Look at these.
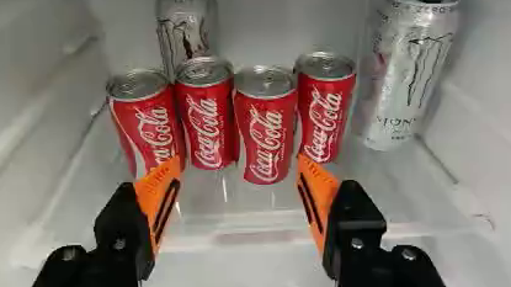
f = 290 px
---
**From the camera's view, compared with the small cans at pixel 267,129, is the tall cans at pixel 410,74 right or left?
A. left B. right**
B

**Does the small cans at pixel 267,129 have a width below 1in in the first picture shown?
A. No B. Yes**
A

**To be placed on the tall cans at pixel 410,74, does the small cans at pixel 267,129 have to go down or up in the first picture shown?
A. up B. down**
A

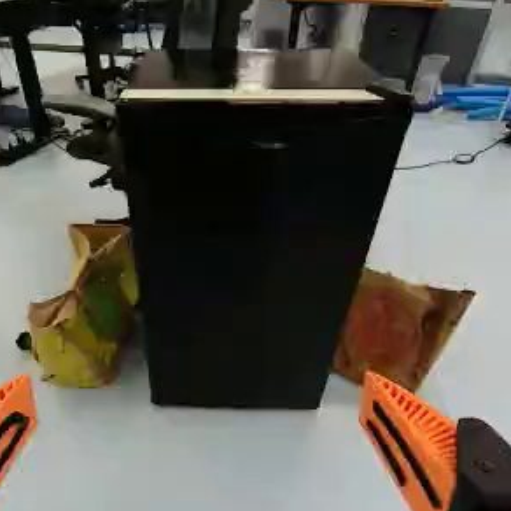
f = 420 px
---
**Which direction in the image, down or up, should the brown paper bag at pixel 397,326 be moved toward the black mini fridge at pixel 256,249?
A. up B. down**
A

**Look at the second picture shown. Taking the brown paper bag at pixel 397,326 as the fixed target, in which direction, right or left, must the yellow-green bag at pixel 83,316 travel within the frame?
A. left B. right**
B

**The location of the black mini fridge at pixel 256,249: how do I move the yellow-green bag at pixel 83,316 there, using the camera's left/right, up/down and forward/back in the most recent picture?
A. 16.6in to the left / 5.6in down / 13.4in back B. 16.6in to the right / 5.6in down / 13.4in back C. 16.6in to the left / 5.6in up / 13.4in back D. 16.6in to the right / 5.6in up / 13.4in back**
D

